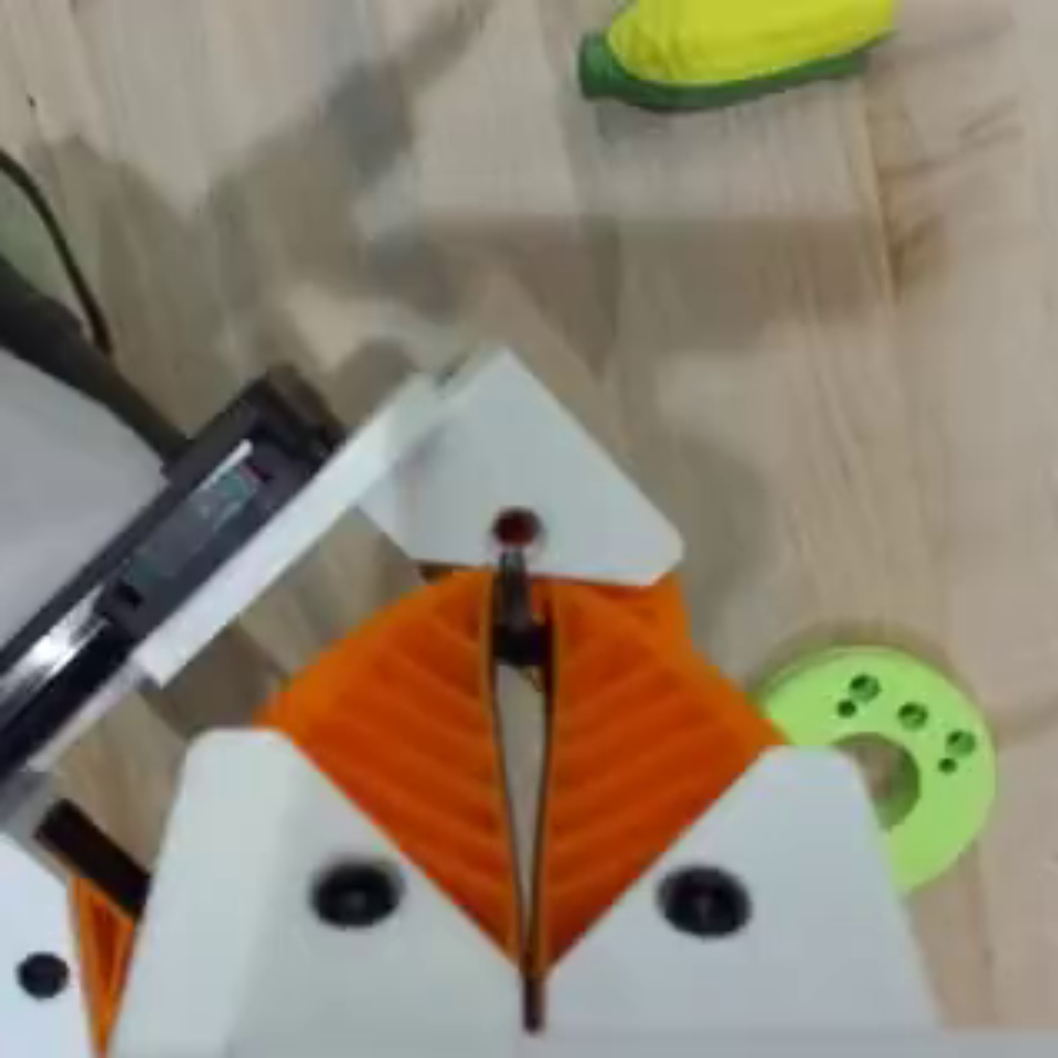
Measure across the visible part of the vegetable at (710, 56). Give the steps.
Actual size ≈ 8.3 cm
Opposite edges: (580, 56), (863, 56)
Apparent size = 863 - 580 = 283 px
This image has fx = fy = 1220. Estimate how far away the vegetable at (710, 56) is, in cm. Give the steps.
Distance = focal length * actual size / apparent size = 1220 * 8.3 / 283 = 35.8 cm
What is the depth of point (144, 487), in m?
0.205
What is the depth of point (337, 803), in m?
0.149
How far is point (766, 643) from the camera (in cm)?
41.5
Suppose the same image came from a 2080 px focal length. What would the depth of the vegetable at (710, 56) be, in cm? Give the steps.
Distance = focal length * actual size / apparent size = 2080 * 8.3 / 283 = 61.0 cm
